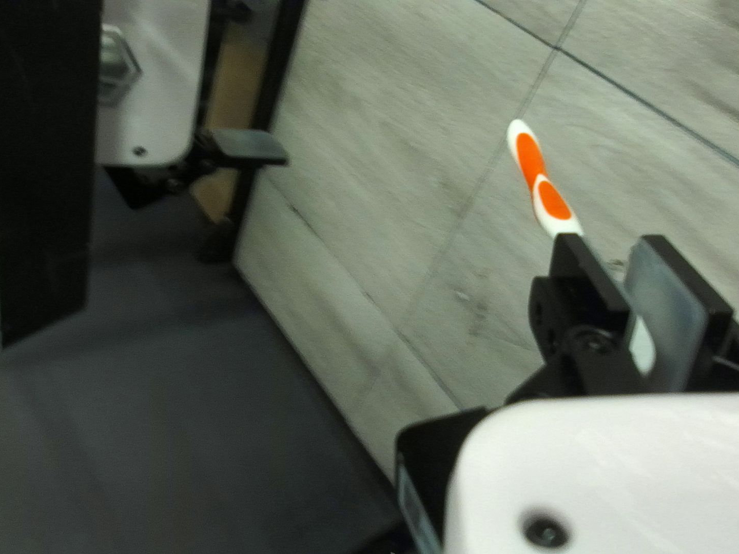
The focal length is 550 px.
**Find which of the point at (x=103, y=358) and the point at (x=373, y=276) lies farther from the camera.**
The point at (x=103, y=358)

**Pick the nearer of the point at (x=560, y=372) and the point at (x=325, y=341).**
The point at (x=560, y=372)

**Depth of the point at (x=668, y=455) from the viewer?**
0.072 m

**Is the separation between the point at (x=361, y=293) and the camera under 0.9 m?**
Yes

**How far from the camera would you say the point at (x=45, y=363) is?**
0.679 m

